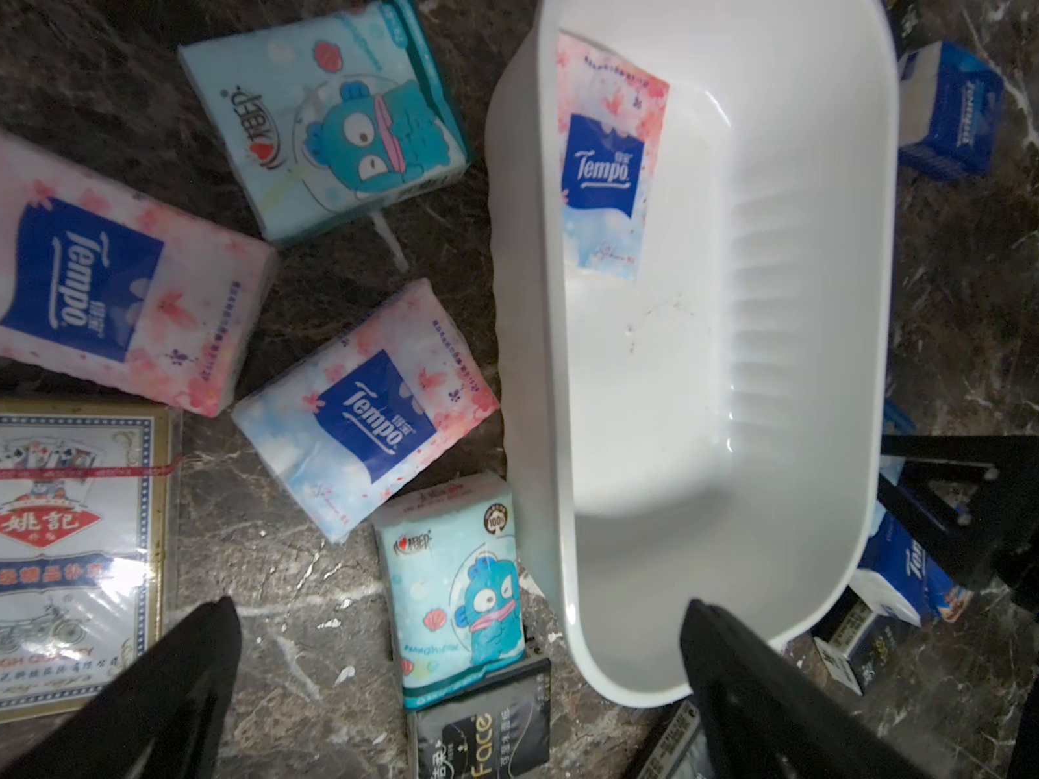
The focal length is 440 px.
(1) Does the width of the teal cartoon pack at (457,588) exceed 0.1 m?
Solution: No.
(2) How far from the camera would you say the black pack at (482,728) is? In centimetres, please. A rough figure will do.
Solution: About 18 cm.
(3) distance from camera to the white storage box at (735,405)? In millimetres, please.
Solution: About 236 mm.
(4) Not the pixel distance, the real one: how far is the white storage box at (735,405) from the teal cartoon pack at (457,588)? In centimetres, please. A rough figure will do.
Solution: About 18 cm.
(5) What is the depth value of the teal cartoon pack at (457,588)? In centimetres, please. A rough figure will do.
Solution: About 16 cm.
